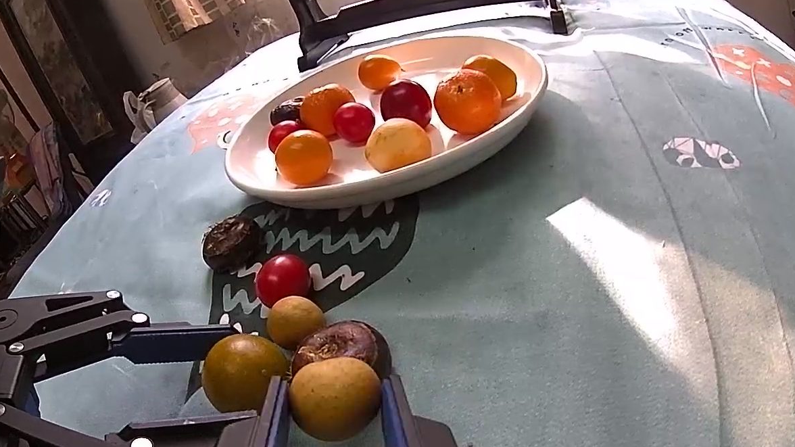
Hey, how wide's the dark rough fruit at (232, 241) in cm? ~4.2 centimetres
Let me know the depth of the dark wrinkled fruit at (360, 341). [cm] ~16.3 centimetres
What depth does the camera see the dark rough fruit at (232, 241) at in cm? ~25.8 centimetres
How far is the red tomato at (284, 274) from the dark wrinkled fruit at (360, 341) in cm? ~6.5 centimetres
